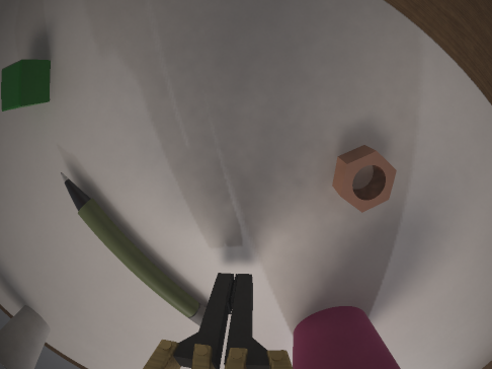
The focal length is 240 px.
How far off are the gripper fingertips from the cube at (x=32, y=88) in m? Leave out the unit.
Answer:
0.156
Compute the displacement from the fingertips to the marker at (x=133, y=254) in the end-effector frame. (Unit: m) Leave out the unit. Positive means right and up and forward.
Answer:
(-0.058, +0.014, -0.002)
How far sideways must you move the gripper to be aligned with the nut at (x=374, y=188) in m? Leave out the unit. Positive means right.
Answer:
+0.070
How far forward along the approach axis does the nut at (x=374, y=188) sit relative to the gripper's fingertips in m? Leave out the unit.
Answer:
0.009
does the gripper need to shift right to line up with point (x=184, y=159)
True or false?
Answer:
false
